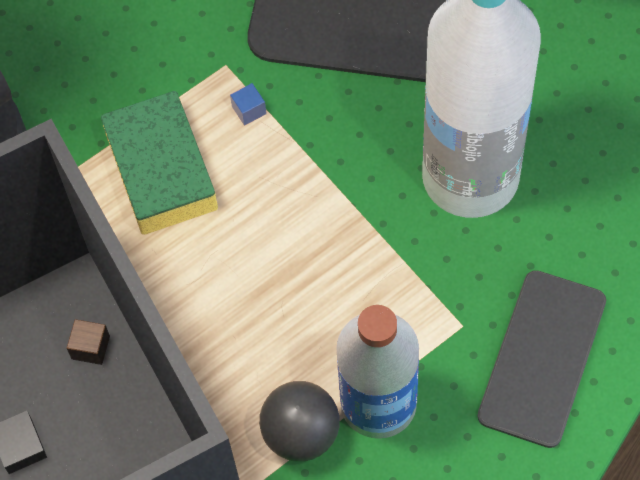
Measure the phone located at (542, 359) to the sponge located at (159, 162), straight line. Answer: ~0.38 metres
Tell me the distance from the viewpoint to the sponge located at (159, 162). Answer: Approximately 1.50 metres.
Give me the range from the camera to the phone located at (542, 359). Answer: Approximately 1.44 metres.
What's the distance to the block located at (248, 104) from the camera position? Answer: The block located at (248, 104) sits about 1.54 metres away.
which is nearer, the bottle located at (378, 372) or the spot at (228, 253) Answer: The closer one is the bottle located at (378, 372).
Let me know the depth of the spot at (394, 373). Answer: Approximately 1.31 metres.
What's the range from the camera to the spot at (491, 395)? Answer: It's about 1.43 metres away.
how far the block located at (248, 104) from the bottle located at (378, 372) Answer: Looks like 0.34 metres.
